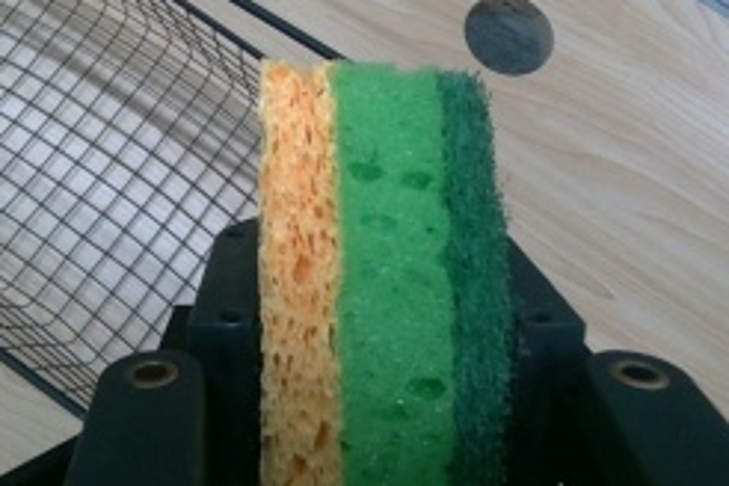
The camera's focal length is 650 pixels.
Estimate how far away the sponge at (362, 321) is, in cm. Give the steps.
True span ≈ 2.7 cm
Opposite edges: (265, 321), (508, 321)
Span in pixels = 508 − 265 = 243 px
Depth = focal length × true span / span in pixels = 650 × 2.7 / 243 = 7.2 cm
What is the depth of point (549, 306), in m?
0.08
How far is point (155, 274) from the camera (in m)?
0.30
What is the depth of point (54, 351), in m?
0.29
